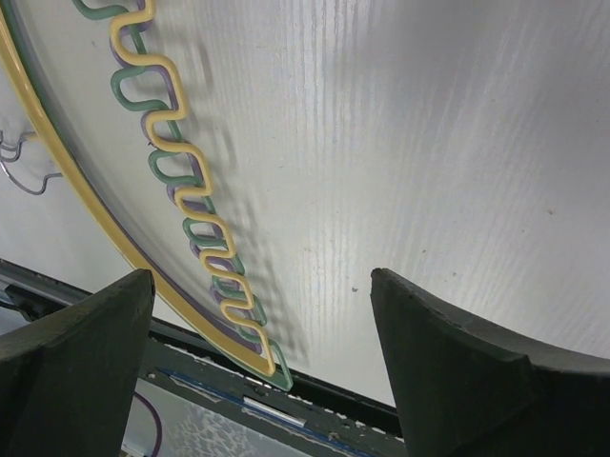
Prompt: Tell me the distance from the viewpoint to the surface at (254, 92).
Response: It's 20.2cm away.

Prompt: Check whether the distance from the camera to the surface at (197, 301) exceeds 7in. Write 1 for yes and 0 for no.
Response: 1

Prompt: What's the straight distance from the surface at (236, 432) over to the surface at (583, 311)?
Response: I get 42.3cm.

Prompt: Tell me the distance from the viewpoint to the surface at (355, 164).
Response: 20.8cm.

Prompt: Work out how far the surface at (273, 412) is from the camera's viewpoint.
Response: Around 43.1cm.

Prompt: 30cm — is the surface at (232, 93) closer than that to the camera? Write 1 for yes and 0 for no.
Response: 1

